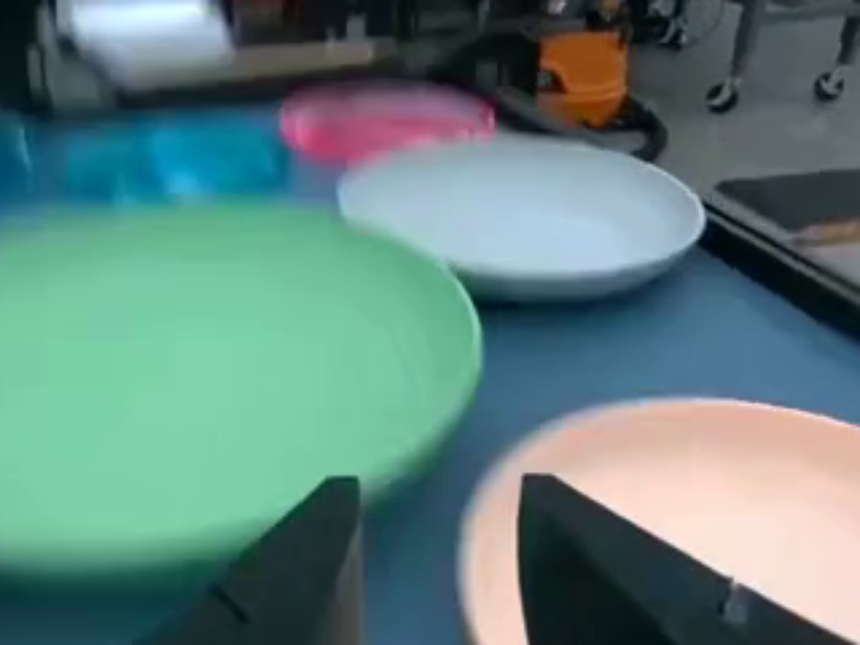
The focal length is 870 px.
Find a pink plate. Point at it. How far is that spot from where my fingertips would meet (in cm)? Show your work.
Where the fingertips would meet: pixel (433, 511), depth ~ 10.9 cm
Pink plate: pixel (361, 122), depth ~ 65.5 cm
Forward = object depth - fingertip depth = 65.5 - 10.9 = 54.6 cm
Right of the fingertips ~ -0.1 cm
Down from the fingertips ~ -20.0 cm
Total distance = sqrt(forward**2 + right**2 + down**2) = sqrt(54.6**2 + (-0.1)**2 + (-20.0)**2) = 58.1 cm
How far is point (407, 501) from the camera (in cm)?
31.0
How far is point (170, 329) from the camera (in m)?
0.420
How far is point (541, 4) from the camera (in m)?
3.264
